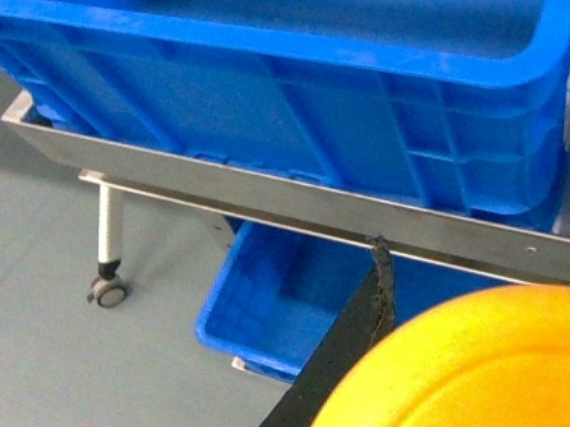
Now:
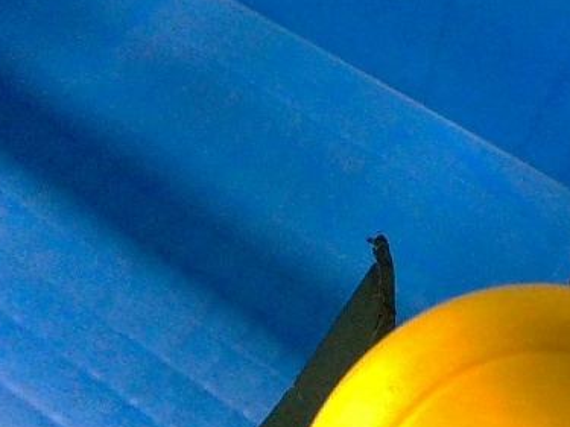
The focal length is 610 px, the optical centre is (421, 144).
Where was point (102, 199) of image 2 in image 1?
[302, 17]
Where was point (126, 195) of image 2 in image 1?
[314, 11]
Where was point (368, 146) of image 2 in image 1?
out of view
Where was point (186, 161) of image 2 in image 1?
out of view
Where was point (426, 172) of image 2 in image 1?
out of view
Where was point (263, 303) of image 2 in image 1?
[410, 28]
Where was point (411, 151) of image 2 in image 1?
out of view
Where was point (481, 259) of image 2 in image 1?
out of view
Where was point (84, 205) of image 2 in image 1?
[294, 22]
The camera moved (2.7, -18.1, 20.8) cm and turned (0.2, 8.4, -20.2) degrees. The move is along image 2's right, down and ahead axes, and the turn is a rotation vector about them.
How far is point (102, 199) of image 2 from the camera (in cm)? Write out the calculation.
In image 1: (302, 17)
Lens distortion: small
Corrected for the turn = (302, 17) rotated by (-0.2, -8.4, 20.2) degrees = (261, -35)
Disparity in y = -35 − 199 = -234 px
Pixels from centre = -35 − 144 = -179 px
Depth = (focal length × move down − pixels from centre × move ahead) / disparity = (610 × (-18.1) − (-179) × 20.8) / (-234) = (-11041 − (-3723.2)) / (-234) = -7317.8 / (-234) = 31.3 cm
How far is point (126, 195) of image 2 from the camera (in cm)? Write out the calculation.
In image 1: (314, 11)
Lens distortion: small
Corrected for the turn = (314, 11) rotated by (-0.2, -8.4, 20.2) degrees = (276, -36)
Disparity in y = -36 − 195 = -231 px
Pixels from centre = -36 − 144 = -180 px
Depth = (focal length × move down − pixels from centre × move ahead) / disparity = (610 × (-18.1) − (-180) × 20.8) / (-231) = (-11041 − (-3744)) / (-231) = -7297 / (-231) = 31.6 cm
